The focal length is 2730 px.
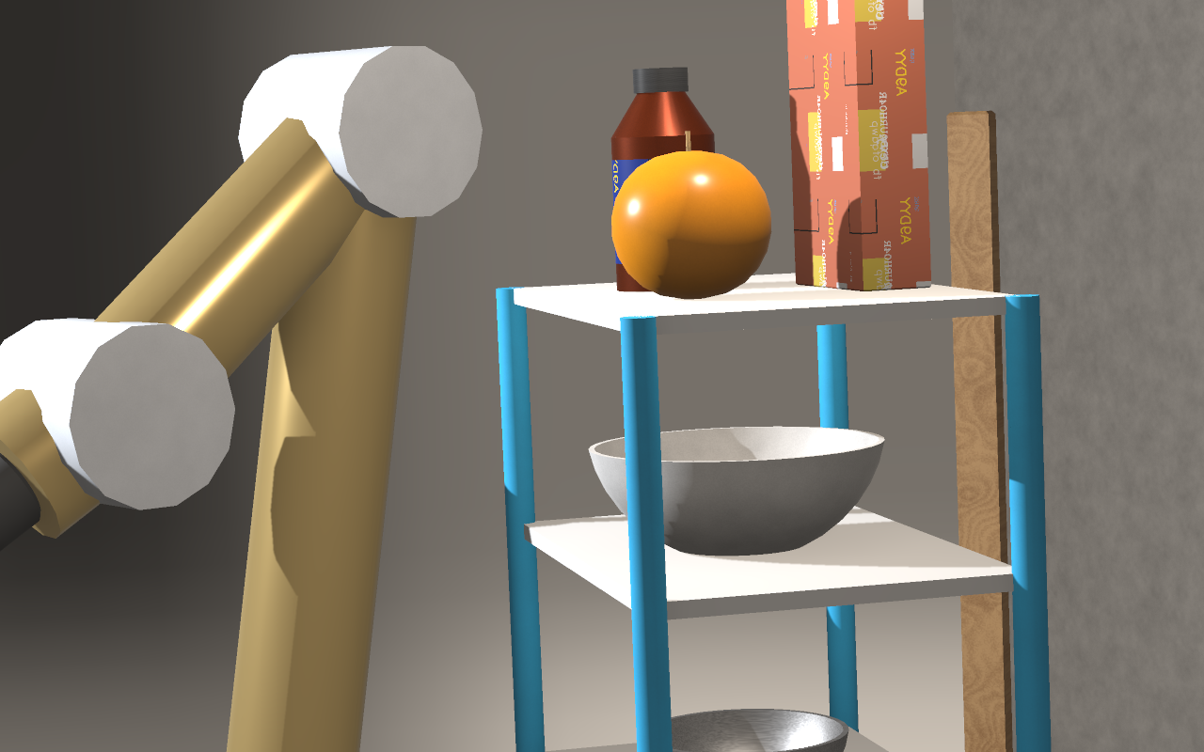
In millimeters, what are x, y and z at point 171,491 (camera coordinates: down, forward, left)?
(67, 1587, 250)

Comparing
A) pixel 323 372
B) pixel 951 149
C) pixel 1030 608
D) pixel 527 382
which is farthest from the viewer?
pixel 951 149

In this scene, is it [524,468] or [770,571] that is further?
[524,468]

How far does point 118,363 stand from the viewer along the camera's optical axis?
156.2 centimetres

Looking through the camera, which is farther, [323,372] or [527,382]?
[323,372]

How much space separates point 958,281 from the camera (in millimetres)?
3387

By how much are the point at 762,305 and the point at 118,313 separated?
0.463 meters

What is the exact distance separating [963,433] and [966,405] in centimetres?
3.6

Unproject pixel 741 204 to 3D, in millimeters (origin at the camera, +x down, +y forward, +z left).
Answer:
(-86, 1368, -70)

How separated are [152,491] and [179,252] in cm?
15.4

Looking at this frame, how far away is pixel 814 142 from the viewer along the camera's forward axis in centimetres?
145.0

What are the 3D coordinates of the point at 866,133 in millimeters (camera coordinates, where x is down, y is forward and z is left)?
(-124, 1396, -135)

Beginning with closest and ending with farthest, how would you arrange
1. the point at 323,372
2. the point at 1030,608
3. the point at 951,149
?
the point at 1030,608 → the point at 323,372 → the point at 951,149

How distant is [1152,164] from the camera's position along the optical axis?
5.999 meters

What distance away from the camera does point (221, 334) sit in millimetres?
1628

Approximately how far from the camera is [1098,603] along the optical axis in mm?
6299

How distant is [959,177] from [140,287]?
6.217 ft

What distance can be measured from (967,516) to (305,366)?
1.833 meters

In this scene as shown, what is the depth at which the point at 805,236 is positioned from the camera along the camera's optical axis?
146.9 cm

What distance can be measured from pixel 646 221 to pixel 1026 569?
0.254 metres

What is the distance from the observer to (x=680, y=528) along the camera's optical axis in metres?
1.407

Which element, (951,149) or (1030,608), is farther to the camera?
(951,149)

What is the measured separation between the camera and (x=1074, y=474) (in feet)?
20.812
